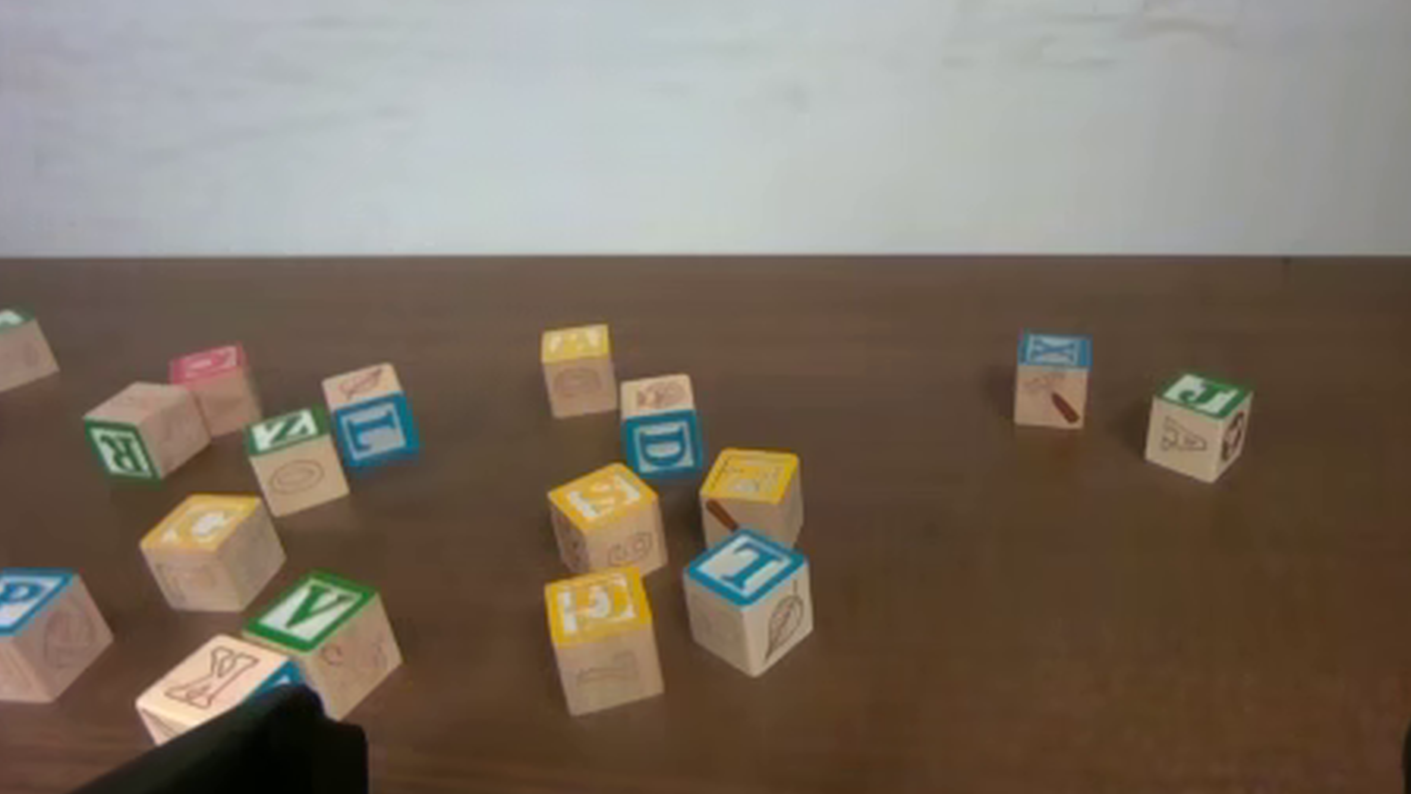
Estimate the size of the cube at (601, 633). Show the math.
True size: about 4.1 cm
Opposite edges: (590, 574), (616, 704)
Size in pixels = sqrt((616 - 590)^2 + (704 - 574)^2) = 133 px
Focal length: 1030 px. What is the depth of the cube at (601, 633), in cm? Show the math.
Depth = focal length * true size / size in pixels = 1030 * 4.1 / 133 = 31.8 cm
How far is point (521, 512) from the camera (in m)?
0.413
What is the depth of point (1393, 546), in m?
0.375
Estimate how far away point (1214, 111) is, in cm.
57.1
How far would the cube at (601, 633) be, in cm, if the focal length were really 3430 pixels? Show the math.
Depth = focal length * true size / size in pixels = 3430 * 4.1 / 133 = 105.7 cm
